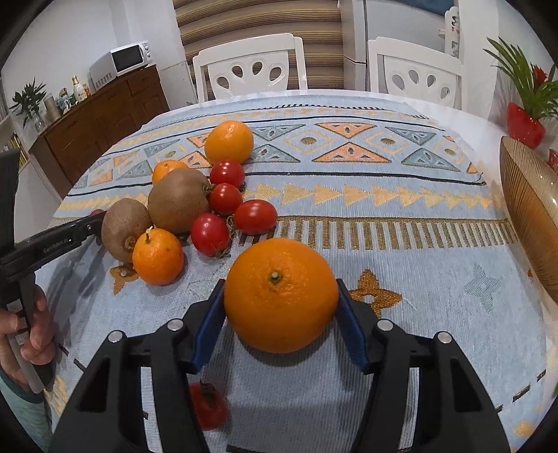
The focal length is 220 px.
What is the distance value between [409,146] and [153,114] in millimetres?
1806

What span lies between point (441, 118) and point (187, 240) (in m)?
0.526

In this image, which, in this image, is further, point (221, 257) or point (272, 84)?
point (272, 84)

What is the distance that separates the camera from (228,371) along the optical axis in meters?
0.104

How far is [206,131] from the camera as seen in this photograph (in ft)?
0.997

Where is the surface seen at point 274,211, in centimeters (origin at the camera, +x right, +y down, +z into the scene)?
(-0.4, -1.4, 15.9)

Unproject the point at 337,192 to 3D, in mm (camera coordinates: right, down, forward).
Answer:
(52, -34, 186)

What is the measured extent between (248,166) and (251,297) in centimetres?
17.1

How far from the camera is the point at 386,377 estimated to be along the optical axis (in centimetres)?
4.8

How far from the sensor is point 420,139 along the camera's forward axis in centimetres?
23.0

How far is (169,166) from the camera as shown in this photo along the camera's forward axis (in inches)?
7.84

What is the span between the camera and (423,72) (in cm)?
41.1

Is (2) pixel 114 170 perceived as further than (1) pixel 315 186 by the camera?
Yes

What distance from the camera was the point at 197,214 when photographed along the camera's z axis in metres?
0.157

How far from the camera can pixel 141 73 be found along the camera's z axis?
3.445 ft

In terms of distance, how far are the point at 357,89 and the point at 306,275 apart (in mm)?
1160

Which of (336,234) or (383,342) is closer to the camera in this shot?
(383,342)

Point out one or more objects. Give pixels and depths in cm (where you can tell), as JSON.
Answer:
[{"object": "large orange", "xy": [280, 294], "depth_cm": 8.9}, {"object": "plant", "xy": [525, 120]}, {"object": "amber ribbed bowl", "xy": [530, 212]}]
